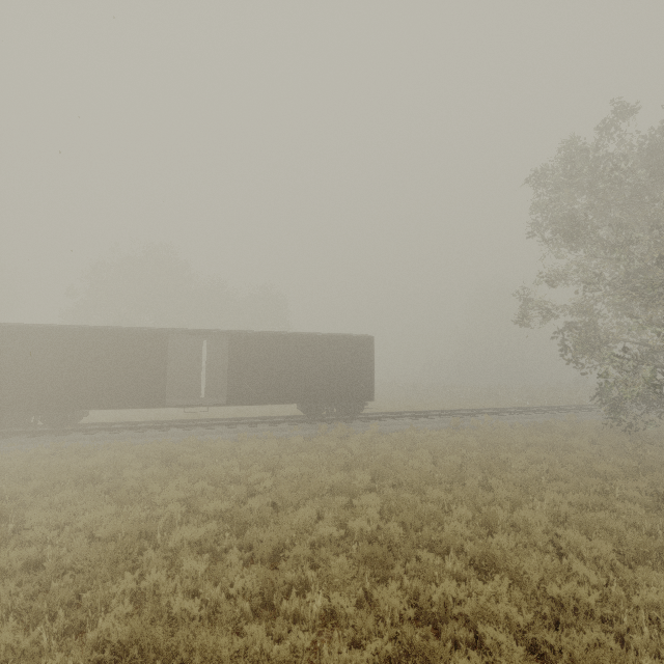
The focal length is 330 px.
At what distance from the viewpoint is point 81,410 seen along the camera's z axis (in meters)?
16.0

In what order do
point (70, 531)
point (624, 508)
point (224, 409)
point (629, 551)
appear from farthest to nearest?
1. point (224, 409)
2. point (624, 508)
3. point (70, 531)
4. point (629, 551)

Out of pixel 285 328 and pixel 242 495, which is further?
pixel 285 328

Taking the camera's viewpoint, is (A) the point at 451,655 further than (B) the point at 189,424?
No

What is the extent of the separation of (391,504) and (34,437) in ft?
52.0

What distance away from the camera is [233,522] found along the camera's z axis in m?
7.34

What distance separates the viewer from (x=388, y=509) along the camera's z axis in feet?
27.2

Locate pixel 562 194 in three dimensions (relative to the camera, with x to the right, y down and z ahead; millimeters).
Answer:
(9772, -5820, 14055)

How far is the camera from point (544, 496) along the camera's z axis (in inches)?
350

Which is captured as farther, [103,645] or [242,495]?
[242,495]

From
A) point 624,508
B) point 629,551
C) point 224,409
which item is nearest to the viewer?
point 629,551

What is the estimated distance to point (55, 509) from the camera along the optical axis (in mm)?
8289

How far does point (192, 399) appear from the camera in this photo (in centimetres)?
1800

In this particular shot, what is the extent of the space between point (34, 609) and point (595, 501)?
11.3 metres

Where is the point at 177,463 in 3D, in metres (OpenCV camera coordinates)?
(-5.62, 4.79, 12.11)

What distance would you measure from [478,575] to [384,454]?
265 inches

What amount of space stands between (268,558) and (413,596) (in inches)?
103

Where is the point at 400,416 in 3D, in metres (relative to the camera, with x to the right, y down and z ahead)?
(4.10, 5.02, 19.72)

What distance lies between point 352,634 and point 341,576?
0.98 metres

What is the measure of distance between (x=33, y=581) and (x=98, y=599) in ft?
6.05

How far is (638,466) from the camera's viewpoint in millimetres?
11656

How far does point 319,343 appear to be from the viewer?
711 inches
